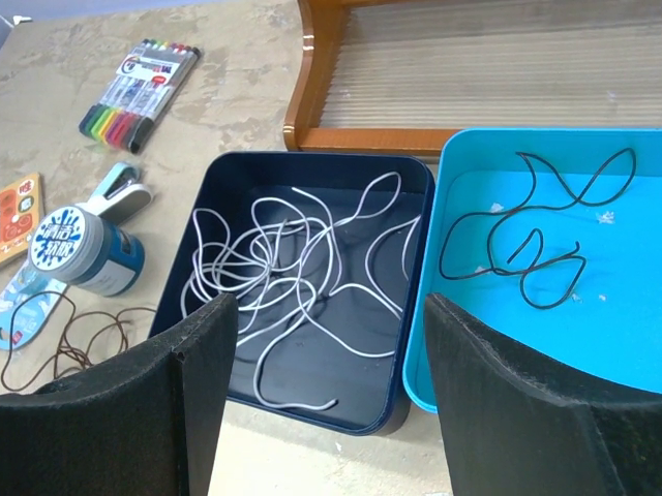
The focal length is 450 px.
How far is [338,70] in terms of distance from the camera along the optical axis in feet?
1.43

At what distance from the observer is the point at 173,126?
0.49 meters

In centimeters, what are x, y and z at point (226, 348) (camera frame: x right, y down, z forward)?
(-3.1, 2.9, 13.0)

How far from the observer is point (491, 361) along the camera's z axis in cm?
8.8

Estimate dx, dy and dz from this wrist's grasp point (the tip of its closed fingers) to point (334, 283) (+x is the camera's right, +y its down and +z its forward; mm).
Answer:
(3, 10, 200)

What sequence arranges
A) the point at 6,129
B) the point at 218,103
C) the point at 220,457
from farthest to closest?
the point at 6,129
the point at 218,103
the point at 220,457

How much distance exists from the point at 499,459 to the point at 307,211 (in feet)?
1.03

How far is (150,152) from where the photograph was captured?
0.48 m

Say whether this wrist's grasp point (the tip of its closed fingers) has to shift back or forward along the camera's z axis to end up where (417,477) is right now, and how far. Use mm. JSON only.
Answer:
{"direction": "forward", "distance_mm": 136}

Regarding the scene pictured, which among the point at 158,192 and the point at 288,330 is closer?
the point at 288,330

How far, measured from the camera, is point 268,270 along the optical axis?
362mm

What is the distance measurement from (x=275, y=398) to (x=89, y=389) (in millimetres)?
278

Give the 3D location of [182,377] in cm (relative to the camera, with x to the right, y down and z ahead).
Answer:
(-3.1, 2.7, 9.4)

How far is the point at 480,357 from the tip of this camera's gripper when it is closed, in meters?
0.07

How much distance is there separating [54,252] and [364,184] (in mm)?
264

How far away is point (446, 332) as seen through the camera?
11.8 centimetres

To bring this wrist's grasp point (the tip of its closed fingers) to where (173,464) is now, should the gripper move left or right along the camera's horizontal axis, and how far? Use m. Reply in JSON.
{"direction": "left", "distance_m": 0.031}

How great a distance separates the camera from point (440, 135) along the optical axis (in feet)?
1.15

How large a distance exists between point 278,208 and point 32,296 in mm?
281

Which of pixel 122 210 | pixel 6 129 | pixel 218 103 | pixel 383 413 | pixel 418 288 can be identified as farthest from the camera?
pixel 6 129

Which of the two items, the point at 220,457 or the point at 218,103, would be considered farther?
the point at 218,103

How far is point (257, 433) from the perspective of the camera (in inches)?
13.05

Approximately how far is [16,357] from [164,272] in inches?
7.10

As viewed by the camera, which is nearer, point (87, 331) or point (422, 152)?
point (422, 152)

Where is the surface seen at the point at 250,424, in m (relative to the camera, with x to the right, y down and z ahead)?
(-0.060, 0.133, 0.335)

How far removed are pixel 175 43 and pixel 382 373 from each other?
45.2 cm

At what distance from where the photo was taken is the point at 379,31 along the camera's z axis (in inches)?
17.21
